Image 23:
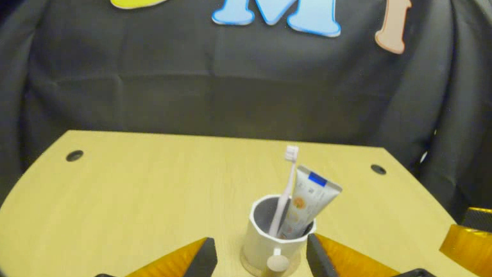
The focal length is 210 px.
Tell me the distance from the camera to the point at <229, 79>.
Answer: About 0.514m from the camera.
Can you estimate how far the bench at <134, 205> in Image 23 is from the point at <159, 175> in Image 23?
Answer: Roughly 0.092m.
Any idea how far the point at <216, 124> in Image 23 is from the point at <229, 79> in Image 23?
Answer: 0.148m or so.
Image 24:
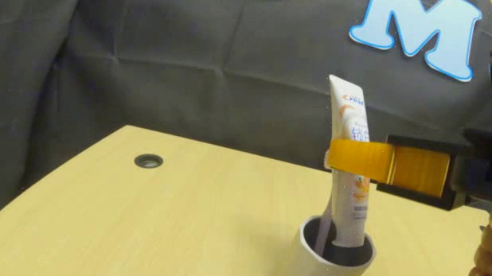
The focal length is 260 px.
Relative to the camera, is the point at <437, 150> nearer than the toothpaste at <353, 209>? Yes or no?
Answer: yes
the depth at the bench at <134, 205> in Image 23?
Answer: Roughly 0.294m.
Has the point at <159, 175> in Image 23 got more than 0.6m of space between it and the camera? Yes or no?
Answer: no
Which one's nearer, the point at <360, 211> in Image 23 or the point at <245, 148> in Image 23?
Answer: The point at <360, 211> in Image 23 is nearer.
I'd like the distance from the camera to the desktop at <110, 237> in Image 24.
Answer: About 0.258m from the camera.
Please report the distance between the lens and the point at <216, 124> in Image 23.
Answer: It's 0.580m away.
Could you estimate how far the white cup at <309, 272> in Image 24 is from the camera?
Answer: Its depth is about 0.186m.
